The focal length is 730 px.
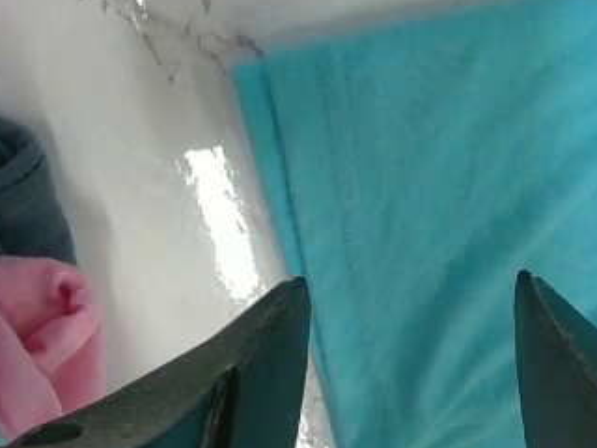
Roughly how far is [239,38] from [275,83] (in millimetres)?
13

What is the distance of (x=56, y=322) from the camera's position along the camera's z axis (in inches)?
7.07

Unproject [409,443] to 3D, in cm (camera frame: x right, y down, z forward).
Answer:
(3.7, 7.4, 24.5)

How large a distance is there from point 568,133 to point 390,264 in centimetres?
6.3

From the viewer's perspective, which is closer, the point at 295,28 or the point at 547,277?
the point at 295,28

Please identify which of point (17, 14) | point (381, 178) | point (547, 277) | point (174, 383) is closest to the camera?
point (174, 383)

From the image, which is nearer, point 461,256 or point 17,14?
point 17,14

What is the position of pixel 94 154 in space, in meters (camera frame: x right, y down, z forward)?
(-0.050, -0.017, 0.190)

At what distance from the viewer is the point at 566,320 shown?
110 mm

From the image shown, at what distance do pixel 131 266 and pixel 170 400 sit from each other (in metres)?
0.12

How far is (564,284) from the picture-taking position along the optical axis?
221 millimetres

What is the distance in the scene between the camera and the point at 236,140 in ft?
0.63

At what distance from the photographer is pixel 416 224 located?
0.21 m

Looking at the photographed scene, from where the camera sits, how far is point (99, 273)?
20.7 cm

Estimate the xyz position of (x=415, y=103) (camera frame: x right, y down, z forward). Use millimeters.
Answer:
(30, -31, 188)

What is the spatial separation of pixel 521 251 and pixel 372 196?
0.05 metres

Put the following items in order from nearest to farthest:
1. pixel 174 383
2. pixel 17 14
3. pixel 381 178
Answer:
1. pixel 174 383
2. pixel 17 14
3. pixel 381 178

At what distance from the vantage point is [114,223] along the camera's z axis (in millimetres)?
200

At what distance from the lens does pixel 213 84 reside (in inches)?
7.26

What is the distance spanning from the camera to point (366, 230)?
0.20 metres

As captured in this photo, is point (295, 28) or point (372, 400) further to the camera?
point (372, 400)

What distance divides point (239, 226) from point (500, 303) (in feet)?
0.27

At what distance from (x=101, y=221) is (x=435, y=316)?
0.324 ft
